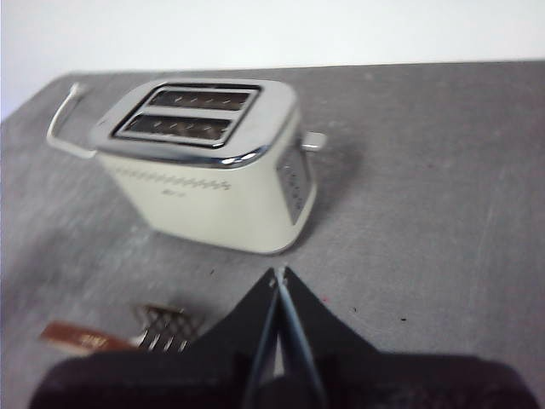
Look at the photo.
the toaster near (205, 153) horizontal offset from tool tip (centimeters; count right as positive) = -7
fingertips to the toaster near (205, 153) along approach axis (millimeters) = 274
